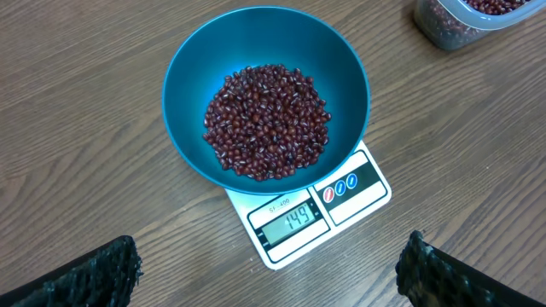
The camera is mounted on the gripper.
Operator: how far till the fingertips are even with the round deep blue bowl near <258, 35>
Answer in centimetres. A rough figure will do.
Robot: 22 centimetres
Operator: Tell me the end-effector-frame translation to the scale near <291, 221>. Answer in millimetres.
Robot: Right 18 millimetres, then down 112 millimetres, then forward 151 millimetres
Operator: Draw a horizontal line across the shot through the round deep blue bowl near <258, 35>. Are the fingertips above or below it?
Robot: Below
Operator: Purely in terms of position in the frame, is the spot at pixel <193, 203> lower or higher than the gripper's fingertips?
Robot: Higher
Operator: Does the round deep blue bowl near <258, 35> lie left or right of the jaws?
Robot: Left
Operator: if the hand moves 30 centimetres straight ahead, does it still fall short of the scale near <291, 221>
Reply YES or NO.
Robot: NO
